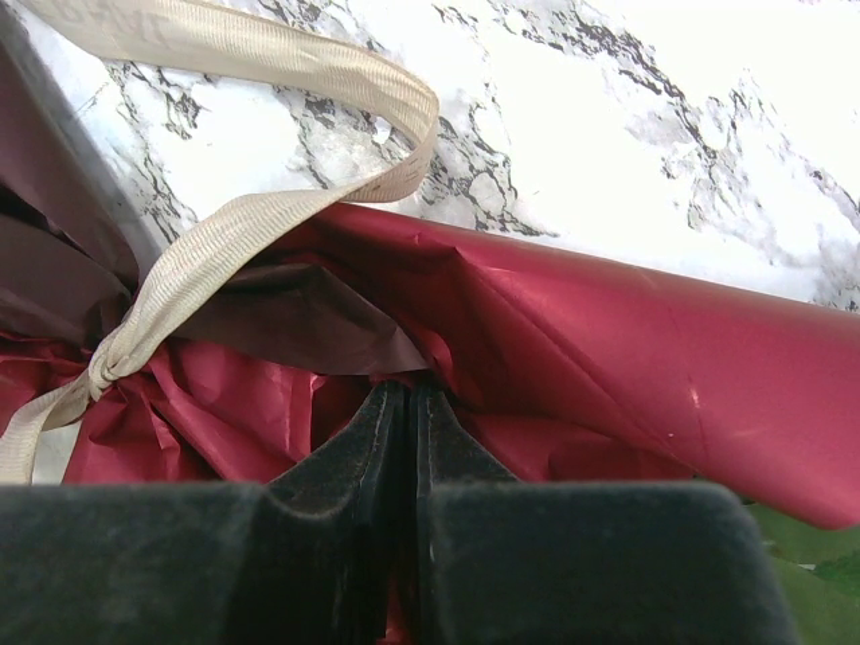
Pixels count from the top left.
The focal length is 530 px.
By how much, and which way, is the beige ribbon off to the side of the gripper? Round it.
left by 6 cm
Robot self-check: advance 15 cm in gripper direction; still short of the beige ribbon? Write 1 for yes and 0 for no.
0
